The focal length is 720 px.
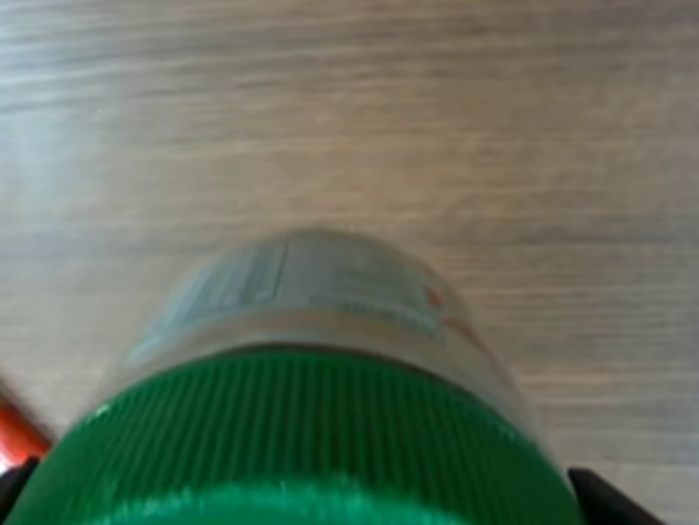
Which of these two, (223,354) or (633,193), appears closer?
(223,354)

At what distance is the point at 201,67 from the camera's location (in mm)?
211

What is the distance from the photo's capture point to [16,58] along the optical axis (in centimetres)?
21.3

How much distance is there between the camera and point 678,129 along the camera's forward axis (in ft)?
0.684

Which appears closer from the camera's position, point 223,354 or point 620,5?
point 223,354

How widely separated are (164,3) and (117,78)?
0.027 metres

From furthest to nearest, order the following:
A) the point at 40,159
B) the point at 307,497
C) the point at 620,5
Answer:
the point at 40,159
the point at 620,5
the point at 307,497

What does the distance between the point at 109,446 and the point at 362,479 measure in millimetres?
24

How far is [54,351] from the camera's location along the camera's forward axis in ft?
0.778

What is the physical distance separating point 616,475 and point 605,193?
9.2 cm

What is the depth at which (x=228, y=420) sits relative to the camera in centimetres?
6.6

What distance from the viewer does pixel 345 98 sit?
0.211 m

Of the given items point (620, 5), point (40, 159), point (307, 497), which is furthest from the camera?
point (40, 159)

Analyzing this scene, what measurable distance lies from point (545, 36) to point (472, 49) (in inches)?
0.80

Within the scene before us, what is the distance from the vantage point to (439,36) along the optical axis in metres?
0.205

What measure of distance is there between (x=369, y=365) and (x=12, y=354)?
0.203 m

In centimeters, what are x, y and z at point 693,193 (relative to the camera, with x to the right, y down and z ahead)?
(9.9, -2.0, 21.3)

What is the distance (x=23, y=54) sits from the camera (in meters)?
0.212

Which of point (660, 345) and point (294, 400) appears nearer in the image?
point (294, 400)

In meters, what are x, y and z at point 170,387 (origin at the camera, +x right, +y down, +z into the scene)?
(-0.018, 0.012, 0.071)

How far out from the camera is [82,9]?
0.208 meters

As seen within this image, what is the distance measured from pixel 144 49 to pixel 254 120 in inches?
1.56

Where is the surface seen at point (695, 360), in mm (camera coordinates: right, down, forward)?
(105, 30, 226)
